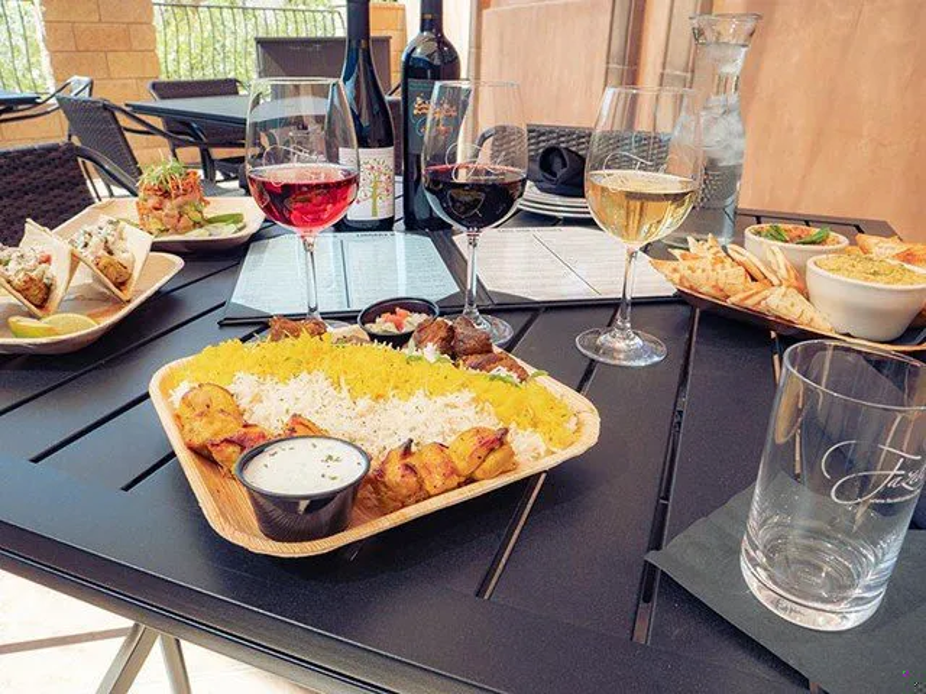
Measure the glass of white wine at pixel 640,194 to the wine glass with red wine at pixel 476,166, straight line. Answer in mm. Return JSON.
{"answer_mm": 142}
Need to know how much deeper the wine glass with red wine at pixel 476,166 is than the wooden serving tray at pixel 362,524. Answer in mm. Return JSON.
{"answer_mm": 246}
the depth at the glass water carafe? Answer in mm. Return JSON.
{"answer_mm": 988}
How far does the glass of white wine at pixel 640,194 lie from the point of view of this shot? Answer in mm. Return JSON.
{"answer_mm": 752}
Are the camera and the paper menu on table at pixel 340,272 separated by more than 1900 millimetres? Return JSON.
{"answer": false}
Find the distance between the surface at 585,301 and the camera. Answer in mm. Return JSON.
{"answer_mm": 866}
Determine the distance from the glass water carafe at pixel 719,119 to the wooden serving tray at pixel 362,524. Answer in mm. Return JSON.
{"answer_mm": 629}
